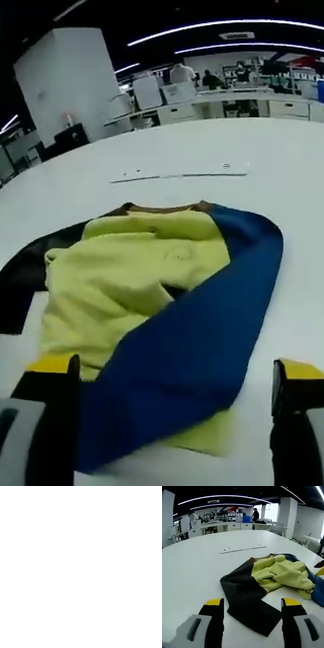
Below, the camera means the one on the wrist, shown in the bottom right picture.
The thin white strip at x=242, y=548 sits 1.4ft from the camera.
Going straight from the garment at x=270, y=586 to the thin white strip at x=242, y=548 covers 0.9ft.
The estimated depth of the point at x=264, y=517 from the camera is 17.1ft.
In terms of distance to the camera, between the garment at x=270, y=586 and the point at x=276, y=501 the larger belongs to the point at x=276, y=501.
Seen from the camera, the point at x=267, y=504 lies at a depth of 14.7ft.
